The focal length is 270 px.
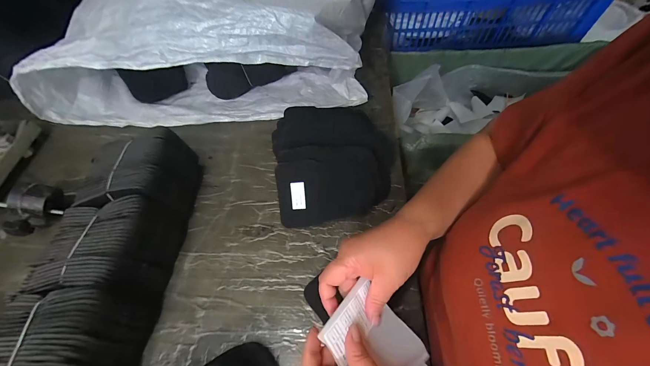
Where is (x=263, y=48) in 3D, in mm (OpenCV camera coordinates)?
(-88, -191, 390)

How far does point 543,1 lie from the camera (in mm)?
728

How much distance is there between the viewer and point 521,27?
79.0cm

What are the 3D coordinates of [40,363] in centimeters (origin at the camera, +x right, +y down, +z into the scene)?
(-28.2, 17.9, 27.2)

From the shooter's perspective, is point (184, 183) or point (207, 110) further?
point (207, 110)

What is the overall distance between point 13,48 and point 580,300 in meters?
1.055

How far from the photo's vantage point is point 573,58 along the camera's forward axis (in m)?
0.773

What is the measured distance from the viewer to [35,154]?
539 millimetres

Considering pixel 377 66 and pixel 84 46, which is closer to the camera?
pixel 84 46

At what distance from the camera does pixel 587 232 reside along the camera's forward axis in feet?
0.594

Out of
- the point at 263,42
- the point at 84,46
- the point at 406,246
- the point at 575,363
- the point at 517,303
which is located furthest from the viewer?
the point at 84,46

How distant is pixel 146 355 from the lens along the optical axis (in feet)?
1.192

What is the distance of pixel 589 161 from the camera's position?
196mm

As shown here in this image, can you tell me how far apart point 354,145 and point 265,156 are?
0.178 meters

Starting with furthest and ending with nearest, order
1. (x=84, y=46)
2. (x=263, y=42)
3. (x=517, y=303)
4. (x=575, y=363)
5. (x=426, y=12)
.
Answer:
(x=426, y=12), (x=84, y=46), (x=263, y=42), (x=517, y=303), (x=575, y=363)

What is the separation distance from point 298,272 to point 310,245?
44 millimetres

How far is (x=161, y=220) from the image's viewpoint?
400 mm

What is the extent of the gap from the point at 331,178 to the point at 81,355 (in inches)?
13.80

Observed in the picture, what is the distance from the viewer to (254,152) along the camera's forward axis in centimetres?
51.8

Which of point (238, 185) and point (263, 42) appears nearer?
point (263, 42)

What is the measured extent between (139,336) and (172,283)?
73mm

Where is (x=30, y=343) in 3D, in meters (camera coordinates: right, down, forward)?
(-0.306, 0.167, 0.284)

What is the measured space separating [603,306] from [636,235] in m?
0.046
